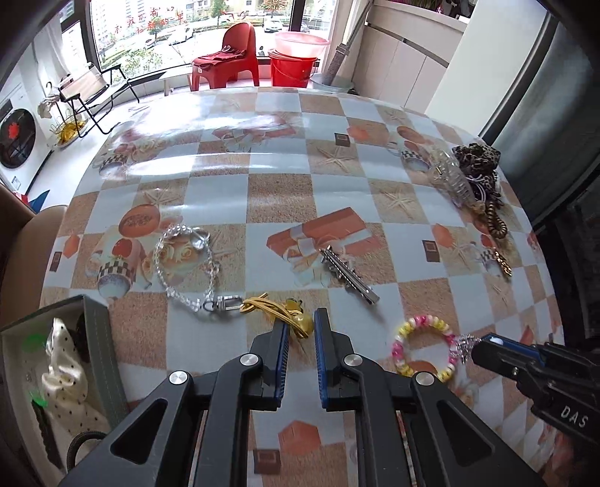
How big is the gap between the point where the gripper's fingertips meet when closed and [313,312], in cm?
5.0

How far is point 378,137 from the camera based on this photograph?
292mm

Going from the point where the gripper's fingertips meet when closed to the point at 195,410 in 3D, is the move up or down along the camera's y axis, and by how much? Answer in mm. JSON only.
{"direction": "down", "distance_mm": 20}

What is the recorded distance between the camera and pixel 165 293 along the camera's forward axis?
16.7cm

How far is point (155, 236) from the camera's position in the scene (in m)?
0.187

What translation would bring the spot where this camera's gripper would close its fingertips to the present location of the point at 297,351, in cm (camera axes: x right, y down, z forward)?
(-0.3, 3.7, 3.3)

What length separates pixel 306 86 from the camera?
1.345m

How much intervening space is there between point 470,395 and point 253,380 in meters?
0.225

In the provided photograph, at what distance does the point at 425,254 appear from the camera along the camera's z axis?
21.8cm

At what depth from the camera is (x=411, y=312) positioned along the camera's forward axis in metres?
0.189

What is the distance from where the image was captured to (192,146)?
24.2 cm

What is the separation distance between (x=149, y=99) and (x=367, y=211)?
208.8cm

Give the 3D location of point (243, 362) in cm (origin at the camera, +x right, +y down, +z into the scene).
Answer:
(-2.2, 4.0, 7.9)

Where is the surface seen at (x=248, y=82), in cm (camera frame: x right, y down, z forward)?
(-42.4, -135.3, 140.3)

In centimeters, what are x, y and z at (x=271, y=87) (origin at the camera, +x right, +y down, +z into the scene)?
(-5.3, -28.7, 31.5)

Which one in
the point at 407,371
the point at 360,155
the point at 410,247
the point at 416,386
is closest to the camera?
the point at 416,386

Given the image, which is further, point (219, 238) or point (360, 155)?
point (360, 155)

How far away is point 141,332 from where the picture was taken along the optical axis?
149mm

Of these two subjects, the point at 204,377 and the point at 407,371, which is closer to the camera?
the point at 204,377

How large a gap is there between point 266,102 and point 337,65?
148.7cm

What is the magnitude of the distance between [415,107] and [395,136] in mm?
825

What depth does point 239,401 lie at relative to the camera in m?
0.059

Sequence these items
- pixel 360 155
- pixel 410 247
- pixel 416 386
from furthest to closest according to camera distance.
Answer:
1. pixel 360 155
2. pixel 410 247
3. pixel 416 386

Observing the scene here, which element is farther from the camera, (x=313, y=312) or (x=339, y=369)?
(x=313, y=312)

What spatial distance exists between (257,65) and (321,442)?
5.916 ft

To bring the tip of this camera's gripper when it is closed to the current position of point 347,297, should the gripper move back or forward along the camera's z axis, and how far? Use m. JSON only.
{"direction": "forward", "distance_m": 0.057}

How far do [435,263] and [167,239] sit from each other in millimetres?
268
